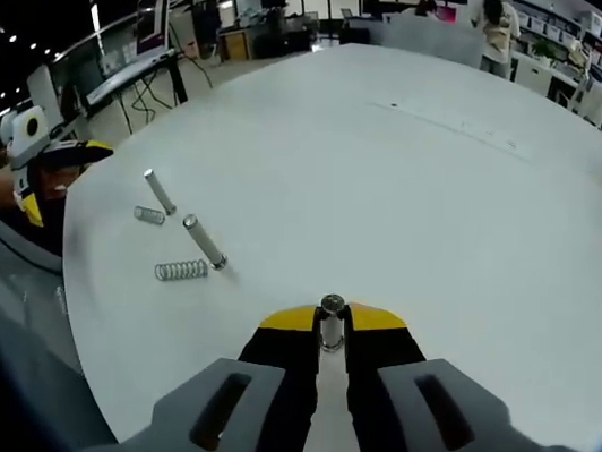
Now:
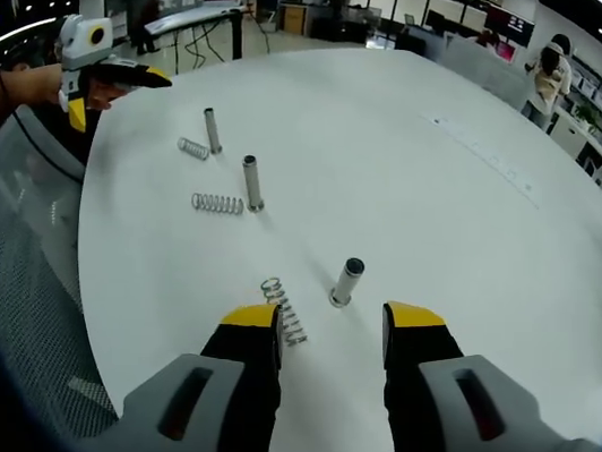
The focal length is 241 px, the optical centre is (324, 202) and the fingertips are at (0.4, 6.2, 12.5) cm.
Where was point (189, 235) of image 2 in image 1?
[163, 309]
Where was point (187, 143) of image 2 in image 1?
[143, 210]
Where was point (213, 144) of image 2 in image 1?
[166, 205]
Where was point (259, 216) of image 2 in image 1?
[225, 272]
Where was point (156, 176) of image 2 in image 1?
[123, 253]
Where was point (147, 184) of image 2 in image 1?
[117, 264]
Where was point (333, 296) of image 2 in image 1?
[324, 343]
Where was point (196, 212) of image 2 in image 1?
[163, 284]
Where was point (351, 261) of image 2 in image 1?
[327, 299]
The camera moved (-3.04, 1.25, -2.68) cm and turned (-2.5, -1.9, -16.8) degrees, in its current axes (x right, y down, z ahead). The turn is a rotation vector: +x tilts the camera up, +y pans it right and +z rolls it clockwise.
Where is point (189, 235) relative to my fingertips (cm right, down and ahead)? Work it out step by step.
Same point in image 1: (163, 309)
Lens distortion: too large to triangulate
Depth by eye ≈ 19.2 cm
Right of the camera ≈ -12.3 cm
Down from the camera ≈ 3.0 cm
From the fingertips = (right, down, depth) − fingertips = (-12.3, 3.0, 19.2) − (0.4, 6.2, 12.5) = (-12.7, -3.2, 6.7) cm
Between the fingers? no
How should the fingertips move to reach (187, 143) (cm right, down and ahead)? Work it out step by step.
Same point in image 1: (143, 210)
Lens distortion: too large to triangulate
Depth by eye ≈ 26.6 cm
Right of the camera ≈ -17.7 cm
Down from the camera ≈ -7.6 cm
From the fingertips = (right, down, depth) − fingertips = (-17.7, -7.6, 26.6) − (0.4, 6.2, 12.5) = (-18.1, -13.8, 14.1) cm
Between the fingers? no
